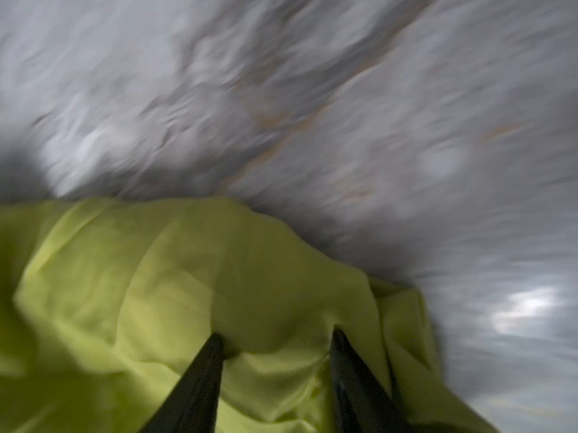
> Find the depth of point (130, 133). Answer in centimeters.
12.1
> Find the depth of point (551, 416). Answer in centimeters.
7.9
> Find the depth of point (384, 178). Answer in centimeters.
8.2
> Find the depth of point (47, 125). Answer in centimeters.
14.6
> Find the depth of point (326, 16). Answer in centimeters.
7.9
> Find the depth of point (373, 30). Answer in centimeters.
7.6
